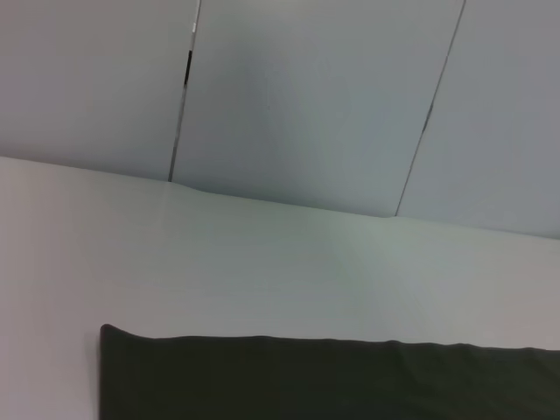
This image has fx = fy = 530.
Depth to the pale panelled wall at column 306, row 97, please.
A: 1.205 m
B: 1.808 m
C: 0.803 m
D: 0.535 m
C
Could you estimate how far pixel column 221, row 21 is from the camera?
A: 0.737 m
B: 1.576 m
A
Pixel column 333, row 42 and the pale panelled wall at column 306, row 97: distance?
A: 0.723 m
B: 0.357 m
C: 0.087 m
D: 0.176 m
C
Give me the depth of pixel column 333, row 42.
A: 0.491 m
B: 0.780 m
B
